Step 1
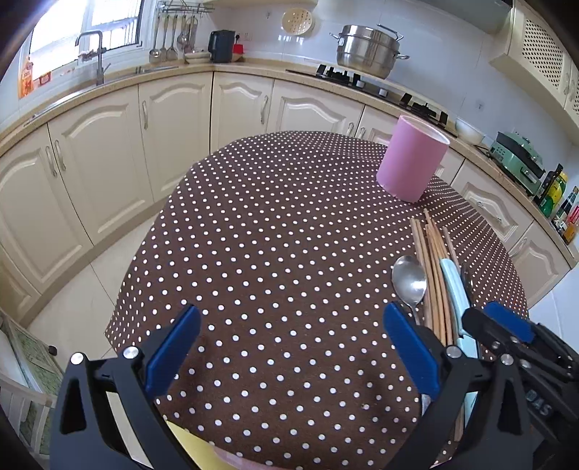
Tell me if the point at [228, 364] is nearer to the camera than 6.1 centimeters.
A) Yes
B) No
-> B
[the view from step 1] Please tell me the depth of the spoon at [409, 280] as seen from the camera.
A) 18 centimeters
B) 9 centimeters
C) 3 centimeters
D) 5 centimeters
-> A
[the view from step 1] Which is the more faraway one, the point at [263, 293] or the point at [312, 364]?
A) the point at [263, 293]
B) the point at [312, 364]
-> A
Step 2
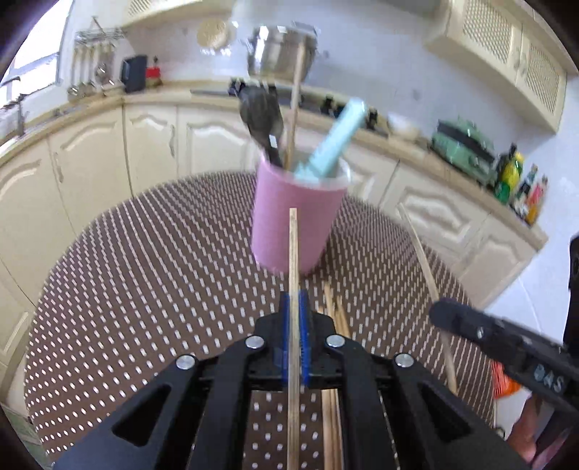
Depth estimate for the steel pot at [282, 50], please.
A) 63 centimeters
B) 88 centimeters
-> A
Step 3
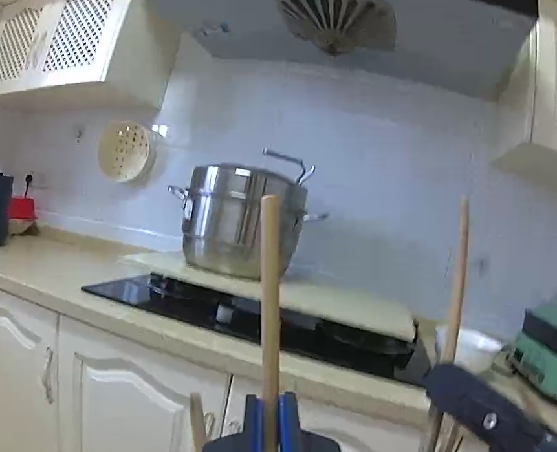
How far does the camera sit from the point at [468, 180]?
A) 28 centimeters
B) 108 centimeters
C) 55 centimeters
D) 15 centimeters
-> B
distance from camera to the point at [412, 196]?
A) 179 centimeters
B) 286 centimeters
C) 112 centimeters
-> C
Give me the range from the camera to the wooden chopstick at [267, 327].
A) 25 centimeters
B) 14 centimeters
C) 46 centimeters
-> B
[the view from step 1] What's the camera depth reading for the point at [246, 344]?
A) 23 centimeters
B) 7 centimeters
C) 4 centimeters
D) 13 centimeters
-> D
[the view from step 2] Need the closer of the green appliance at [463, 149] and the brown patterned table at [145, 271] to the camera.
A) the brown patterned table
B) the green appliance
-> A
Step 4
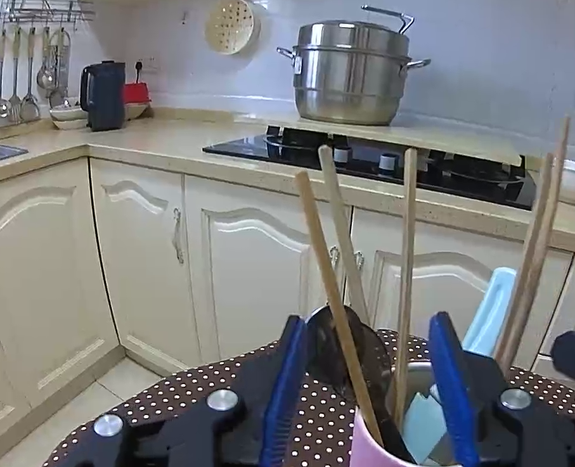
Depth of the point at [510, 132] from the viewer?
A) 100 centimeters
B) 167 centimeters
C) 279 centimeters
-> A
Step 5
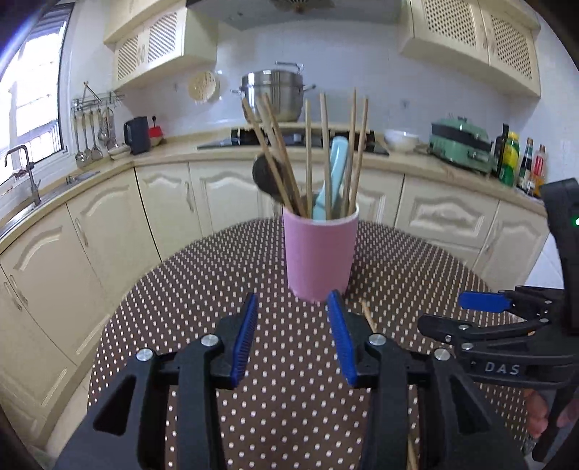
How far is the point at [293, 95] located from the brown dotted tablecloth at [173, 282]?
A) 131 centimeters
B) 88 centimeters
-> B
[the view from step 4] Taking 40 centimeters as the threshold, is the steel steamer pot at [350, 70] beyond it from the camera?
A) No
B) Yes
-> B
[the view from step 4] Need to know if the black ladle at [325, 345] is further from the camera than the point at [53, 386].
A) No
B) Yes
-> A
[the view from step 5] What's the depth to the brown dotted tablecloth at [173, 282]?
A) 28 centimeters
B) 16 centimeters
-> A
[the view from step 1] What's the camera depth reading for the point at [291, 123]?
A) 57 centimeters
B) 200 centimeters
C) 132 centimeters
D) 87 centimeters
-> D
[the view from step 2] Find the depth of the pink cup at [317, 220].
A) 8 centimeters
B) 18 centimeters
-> B
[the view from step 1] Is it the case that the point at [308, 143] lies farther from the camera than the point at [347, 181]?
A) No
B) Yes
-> B
